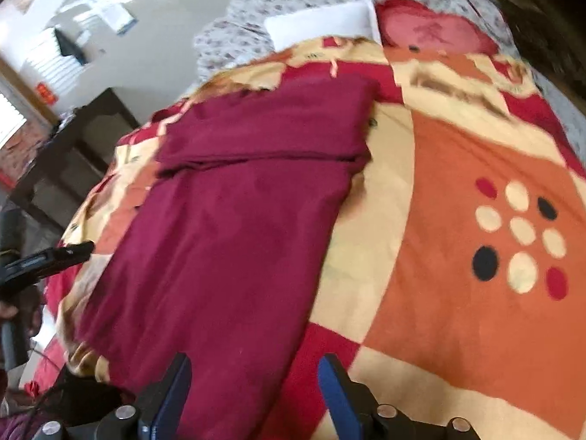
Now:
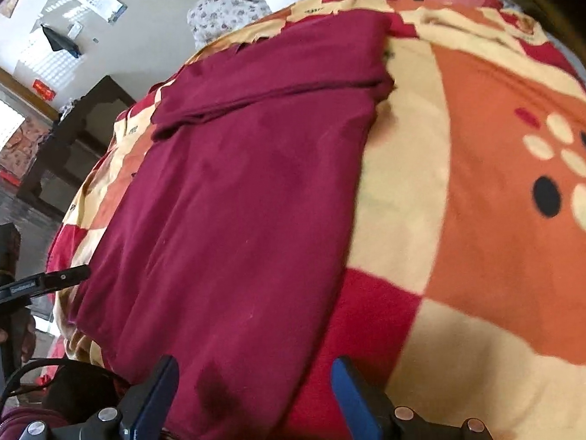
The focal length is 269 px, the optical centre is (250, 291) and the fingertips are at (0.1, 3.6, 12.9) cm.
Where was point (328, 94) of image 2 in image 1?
[313, 164]
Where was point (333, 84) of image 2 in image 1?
[319, 155]
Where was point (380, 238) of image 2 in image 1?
[336, 300]
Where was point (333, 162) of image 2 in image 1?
[308, 234]
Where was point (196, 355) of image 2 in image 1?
[197, 379]
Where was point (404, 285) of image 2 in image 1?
[349, 336]
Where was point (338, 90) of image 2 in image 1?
[322, 162]
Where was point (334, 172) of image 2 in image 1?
[308, 244]
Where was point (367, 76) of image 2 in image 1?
[348, 152]
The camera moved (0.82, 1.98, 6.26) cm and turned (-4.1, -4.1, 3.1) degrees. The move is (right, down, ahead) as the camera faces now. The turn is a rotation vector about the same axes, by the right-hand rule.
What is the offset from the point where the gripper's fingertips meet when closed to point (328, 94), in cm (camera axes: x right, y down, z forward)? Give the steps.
Same point in image 1: (313, 164)
Lens distortion: too large to triangulate
Depth: about 20.1 cm
Right of the camera: about 7.5 cm
Down from the camera: about -19.1 cm
Offset = (right, down, depth) - fingertips = (7.5, -19.1, 20.1) - (0.1, 3.6, 12.9) = (7.4, -22.7, 7.2) cm
Would the fingertips close on that exact spot? no
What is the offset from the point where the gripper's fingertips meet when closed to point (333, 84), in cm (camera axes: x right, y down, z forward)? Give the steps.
Same point in image 1: (319, 155)
Lens distortion: too large to triangulate
Depth: about 19.7 cm
Right of the camera: about 8.1 cm
Down from the camera: about -20.3 cm
Offset = (right, down, depth) - fingertips = (8.1, -20.3, 19.7) - (0.1, 3.6, 12.9) = (8.0, -23.9, 6.8) cm
Would the fingertips close on that exact spot? no
